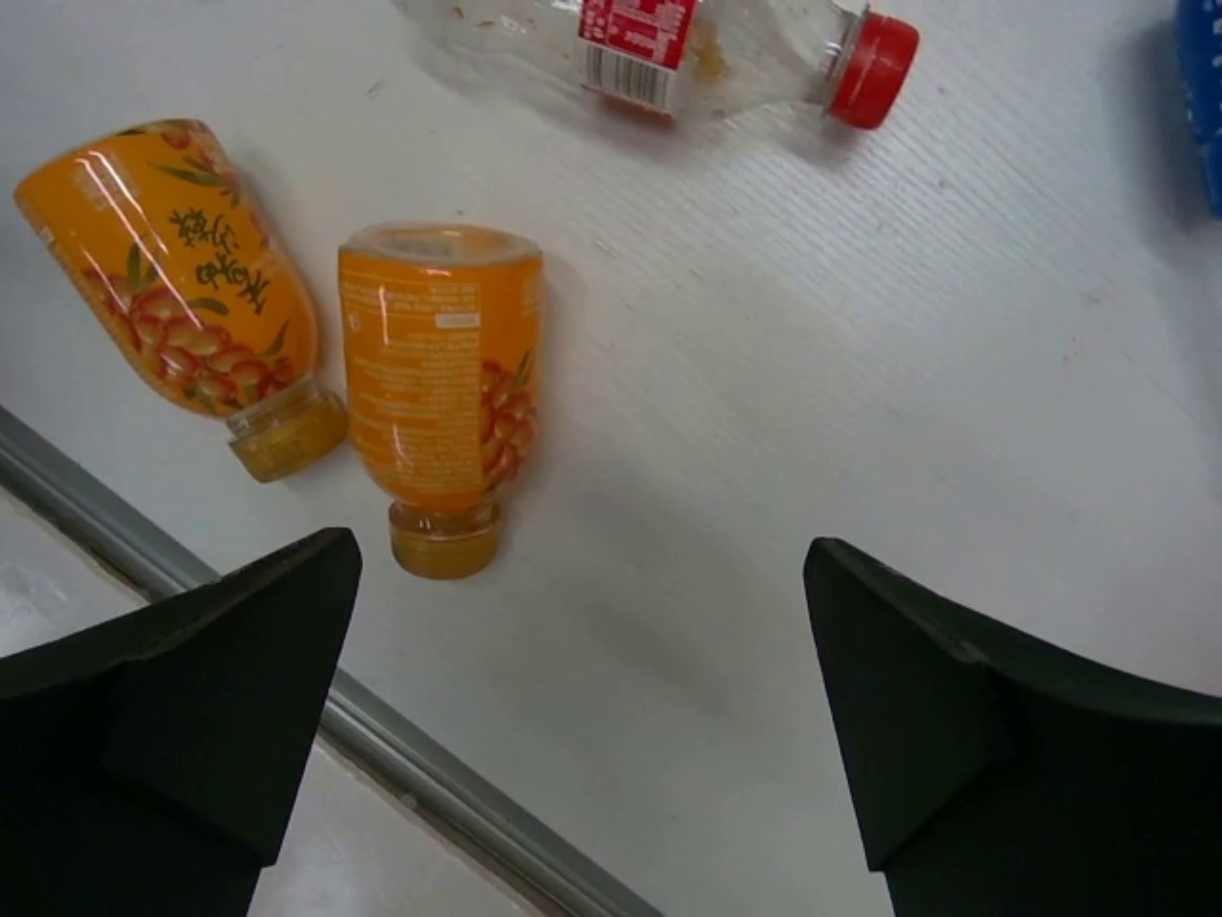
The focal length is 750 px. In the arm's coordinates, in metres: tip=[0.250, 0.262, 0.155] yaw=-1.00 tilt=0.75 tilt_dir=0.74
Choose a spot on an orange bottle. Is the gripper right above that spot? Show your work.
Orange bottle: pixel (146, 218)
Where the gripper would land: (652, 457)
Gap right in the image ≈ -0.150 m
Gap up in the image ≈ 0.080 m
Image right, in the arm's axes = (cos(yaw), sin(yaw)) = (cos(-1.00), sin(-1.00)) = (0.540, -0.841)
Image up, in the arm's axes = (-sin(yaw), cos(yaw)) = (0.841, 0.540)
Move = gap right × image right + gap up × image up = -0.150 × (0.540, -0.841) + 0.080 × (0.841, 0.540) = (-0.014, 0.169) m
New position = tip + move = (0.250, 0.262) + (-0.014, 0.169) = (0.236, 0.431) m
Distance to move = √((-0.014)² + 0.169²) = 0.170 m
Lined up (within 0.02 m)? 0.170 ≥ 0.02, so no
